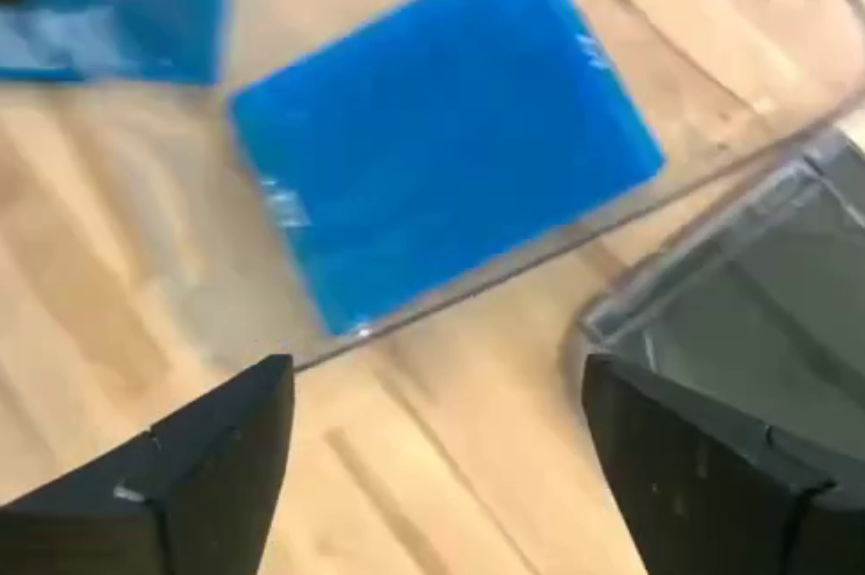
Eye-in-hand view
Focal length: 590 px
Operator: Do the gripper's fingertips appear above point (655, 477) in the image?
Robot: yes
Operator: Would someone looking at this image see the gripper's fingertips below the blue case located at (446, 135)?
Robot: yes
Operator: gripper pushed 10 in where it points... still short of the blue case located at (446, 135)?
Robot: no
